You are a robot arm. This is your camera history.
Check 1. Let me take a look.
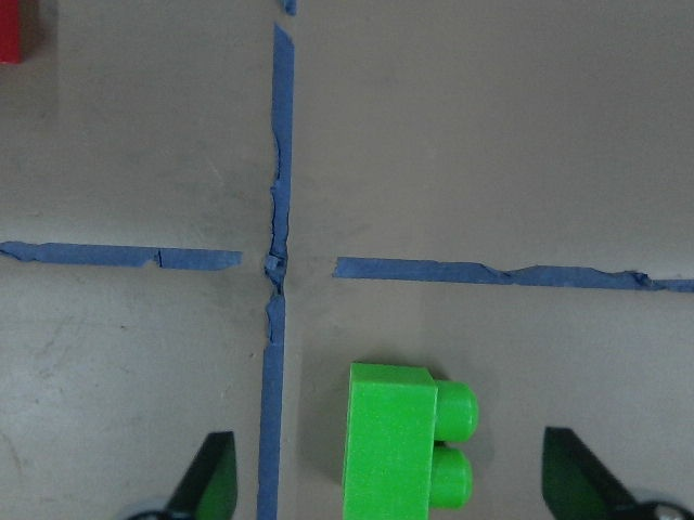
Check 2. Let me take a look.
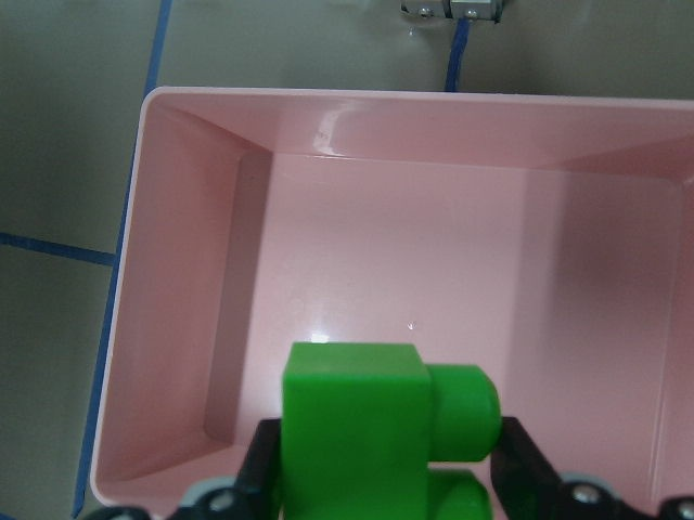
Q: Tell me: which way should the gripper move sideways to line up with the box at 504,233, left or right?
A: right
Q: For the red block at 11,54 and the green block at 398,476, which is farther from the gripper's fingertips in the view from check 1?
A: red block
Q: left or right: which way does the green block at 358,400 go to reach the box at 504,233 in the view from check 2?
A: right
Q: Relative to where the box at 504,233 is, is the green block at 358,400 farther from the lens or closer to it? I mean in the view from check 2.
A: closer
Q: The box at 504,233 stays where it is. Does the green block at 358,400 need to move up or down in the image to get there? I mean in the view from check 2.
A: up
